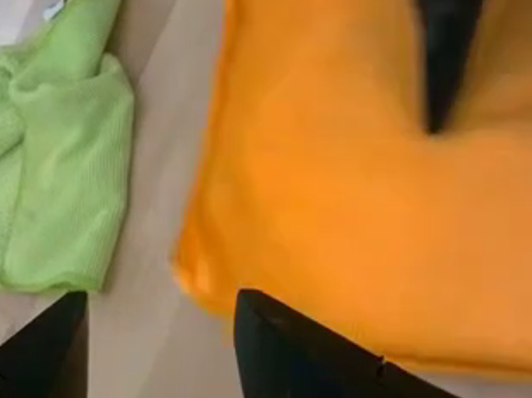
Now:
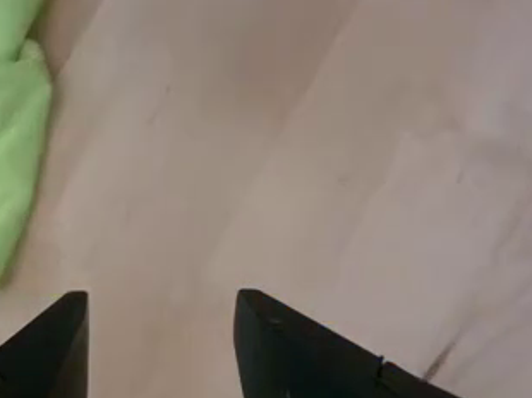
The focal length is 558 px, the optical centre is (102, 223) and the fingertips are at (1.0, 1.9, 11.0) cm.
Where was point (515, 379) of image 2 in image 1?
out of view
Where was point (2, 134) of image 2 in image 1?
[90, 147]
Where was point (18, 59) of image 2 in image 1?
[97, 73]
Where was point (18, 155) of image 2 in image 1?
[107, 164]
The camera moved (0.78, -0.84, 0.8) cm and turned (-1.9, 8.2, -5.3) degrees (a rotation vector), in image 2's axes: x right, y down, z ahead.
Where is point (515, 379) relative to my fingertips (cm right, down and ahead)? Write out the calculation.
Same point in image 1: out of view, so can't triangulate
Depth ≈ 18.9 cm
Right of the camera ≈ 14.2 cm
Down from the camera ≈ 5.4 cm
Offset = (right, down, depth) − fingertips = (14.2, 5.4, 18.9) − (1.0, 1.9, 11.0) = (13.2, 3.5, 7.9) cm
Would closing now pinch that exact spot? no
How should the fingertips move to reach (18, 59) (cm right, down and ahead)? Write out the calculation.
Same point in image 1: (97, 73)
Lens distortion: small, but the shift is too small to rely on once the turn is undone
Depth ≈ 33.1 cm
Right of the camera = (x − centre x) × depth ÷ focal length = (18 − 102) × 33.1 ÷ 558 = -5.0 cm
Down from the camera = (y − centre y) × depth ÷ focal length = (59 − 223) × 33.1 ÷ 558 = -9.7 cm
Offset = (right, down, depth) − fingertips = (-5.0, -9.7, 33.1) − (1.0, 1.9, 11.0) = (-6.0, -11.6, 22.1) cm
Would closing now pinch that exact spot? no
